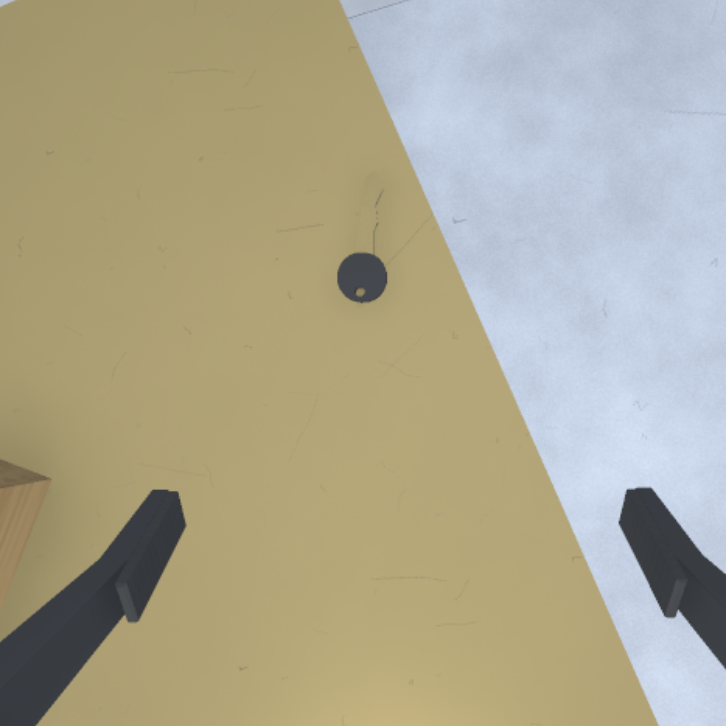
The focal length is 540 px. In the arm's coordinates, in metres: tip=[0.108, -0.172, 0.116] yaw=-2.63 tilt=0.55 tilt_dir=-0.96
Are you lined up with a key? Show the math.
Key: at (364, 258)
Where the gripper would land: (416, 468)
Offset right in the picture ≈ -0.020 m
Offset up in the picture ≈ 0.082 m
Picture right, in the arm's axes = (cos(yaw), sin(yaw)) = (cos(-2.63), sin(-2.63)) = (-0.872, -0.490)
Picture up, in the arm's axes = (-sin(yaw), cos(yaw)) = (0.490, -0.872)
Move = offset right * picture right + offset up * picture up = -0.020 * (-0.872, -0.490) + 0.082 * (0.490, -0.872) = (0.058, -0.062) m
Goal = tip + move = (0.108, -0.172) + (0.058, -0.062) = (0.166, -0.234) m
Distance to move = sqrt(0.058^2 + (-0.062)^2) = 0.085 m
Lined up (within 0.02 m)? 0.085 >= 0.02, so no
